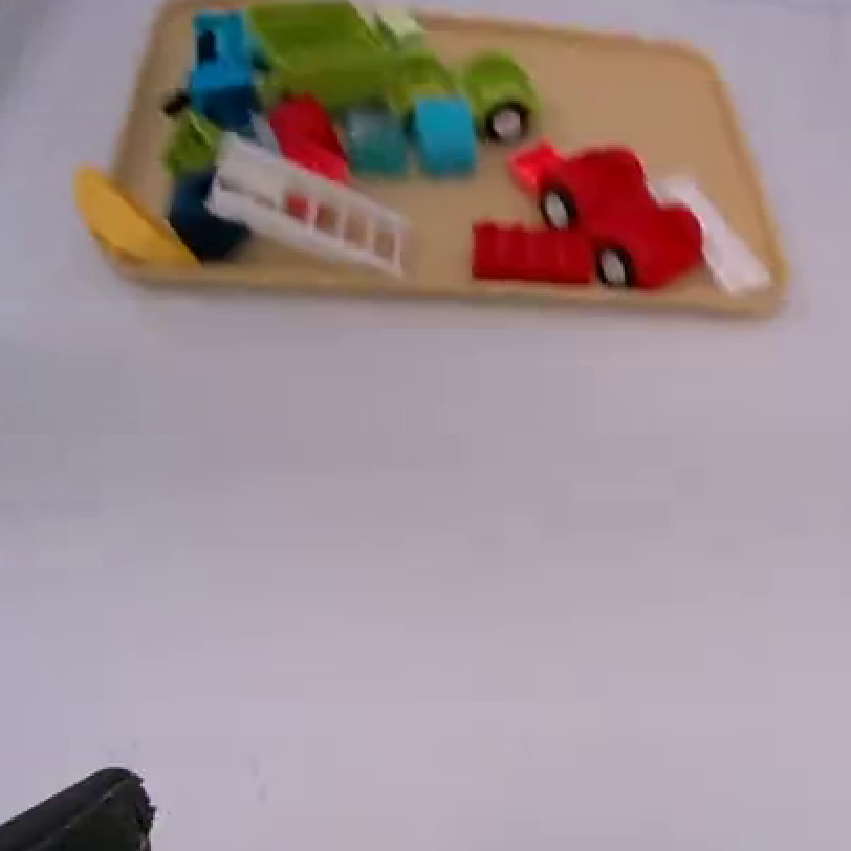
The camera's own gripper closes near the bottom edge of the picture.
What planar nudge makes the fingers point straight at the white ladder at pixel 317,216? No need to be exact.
119mm to the left / 24mm up.
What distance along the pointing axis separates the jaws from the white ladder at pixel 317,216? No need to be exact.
About 380mm.
